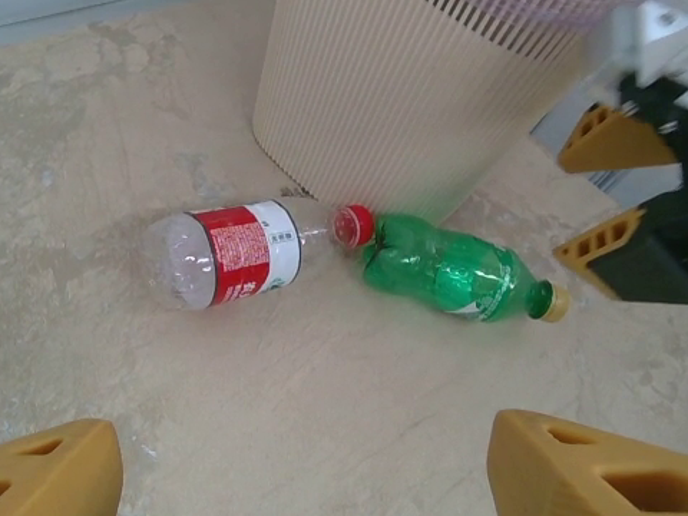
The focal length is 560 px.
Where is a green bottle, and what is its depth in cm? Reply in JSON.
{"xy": [462, 274], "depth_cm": 41.1}
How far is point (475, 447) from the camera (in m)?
0.380
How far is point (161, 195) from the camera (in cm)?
43.7
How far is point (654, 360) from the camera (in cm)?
48.1
